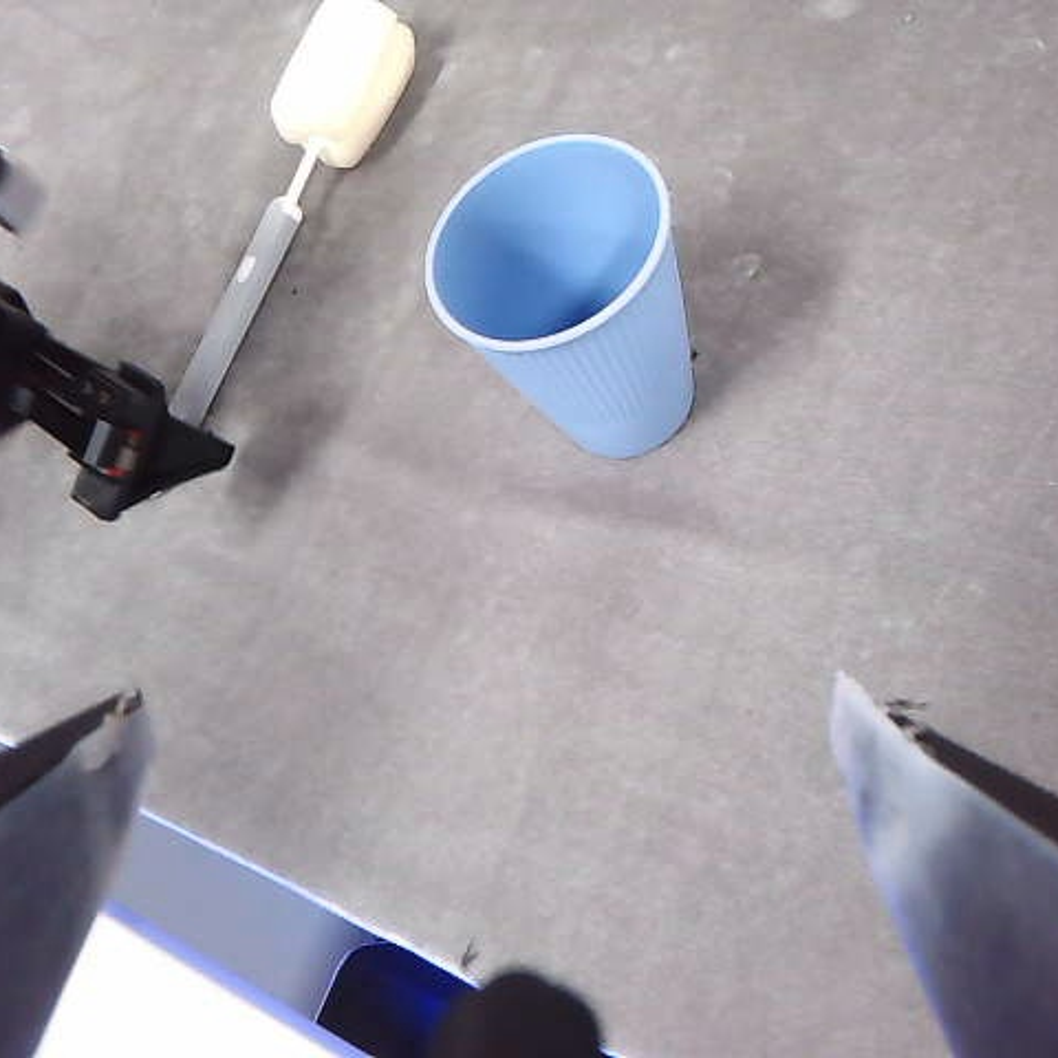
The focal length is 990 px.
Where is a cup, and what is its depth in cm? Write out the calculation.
Location: (574, 300)
Edges: (531, 142), (579, 446)
Span in pixels = √((579 - 531)² + (446 - 142)²) = 308 px
Physical span ≈ 11.3 cm
Depth = focal length · physical span / span in pixels = 990 · 11.3 / 308 = 36.3 cm
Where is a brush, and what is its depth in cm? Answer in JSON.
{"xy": [252, 300], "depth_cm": 50.9}
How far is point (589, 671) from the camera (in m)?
0.37
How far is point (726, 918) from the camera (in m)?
0.33
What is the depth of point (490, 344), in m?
0.31
